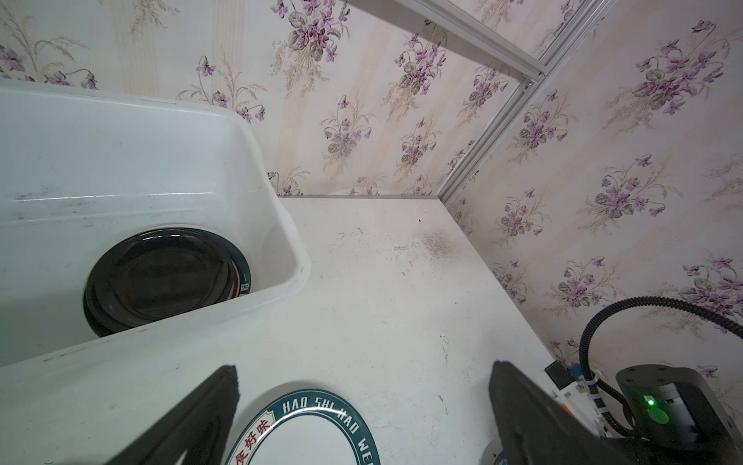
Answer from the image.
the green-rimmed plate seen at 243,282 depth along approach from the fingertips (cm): 24.7
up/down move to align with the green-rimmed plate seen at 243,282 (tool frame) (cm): down by 15.0
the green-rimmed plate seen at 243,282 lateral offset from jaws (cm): left by 18.1
